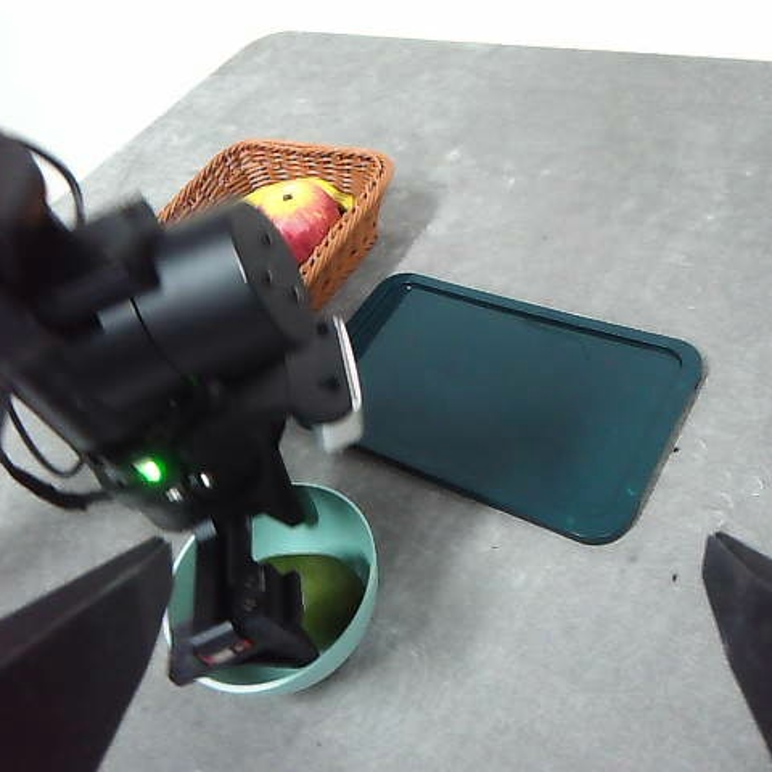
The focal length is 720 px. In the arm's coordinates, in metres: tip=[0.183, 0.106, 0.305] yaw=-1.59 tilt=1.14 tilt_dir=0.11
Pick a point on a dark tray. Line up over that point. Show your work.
Dark tray: at (529, 404)
Going straight down, the gripper lands: below the picture
Offset right in the picture ≈ -0.008 m
Offset up in the picture ≈ 0.267 m
Picture right, in the arm's axes = (cos(yaw), sin(yaw)) = (cos(-1.59), sin(-1.59)) = (-0.019, -1.000)
Picture up, in the arm's axes = (-sin(yaw), cos(yaw)) = (1.000, -0.019)
Move = offset right × picture right + offset up × picture up = -0.008 × (-0.019, -1.000) + 0.267 × (1.000, -0.019) = (0.267, 0.003) m
New position = tip + move = (0.183, 0.106) + (0.267, 0.003) = (0.450, 0.109) m
Length of the move = √(0.267² + 0.003²) = 0.267 m
Lined up already (within 0.02 m)? 0.267 ≥ 0.02, so no
